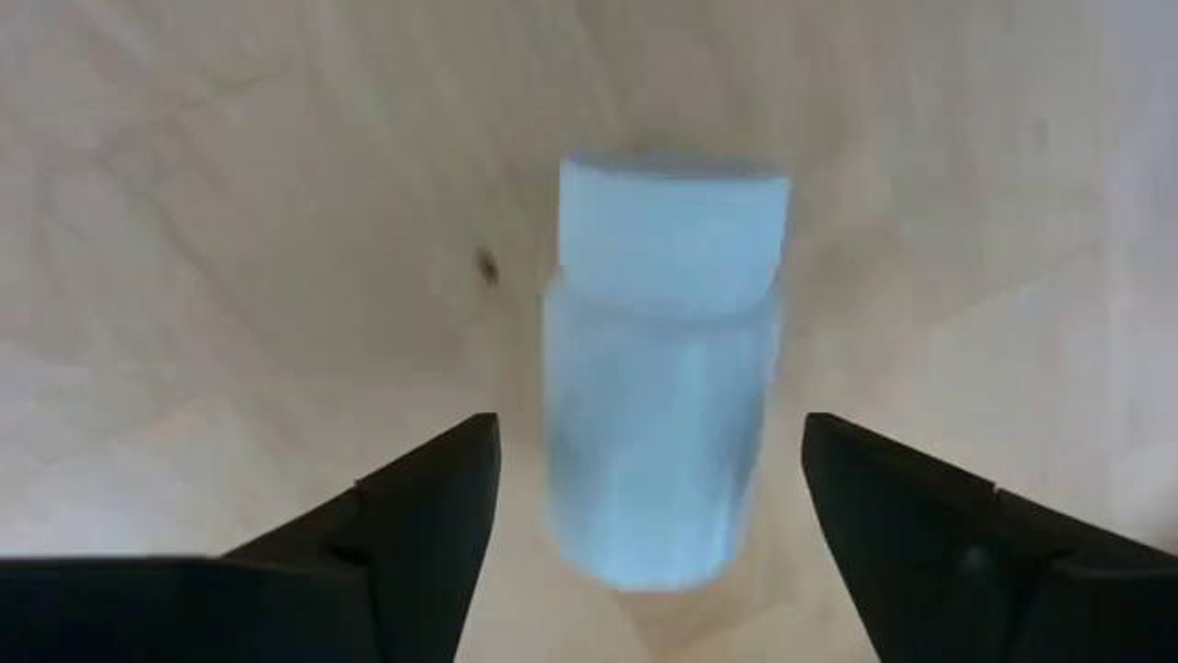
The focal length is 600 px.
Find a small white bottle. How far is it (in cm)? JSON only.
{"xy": [663, 389], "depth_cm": 9.8}
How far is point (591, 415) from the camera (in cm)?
10.3
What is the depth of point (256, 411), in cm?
12.1
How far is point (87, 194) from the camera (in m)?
0.099
